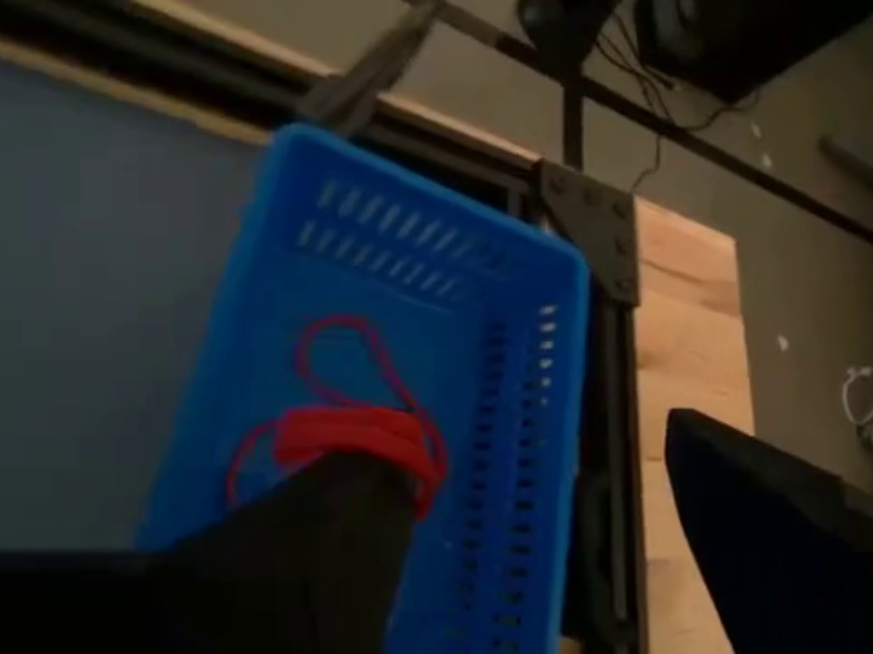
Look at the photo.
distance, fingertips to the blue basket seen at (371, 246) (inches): 5.0
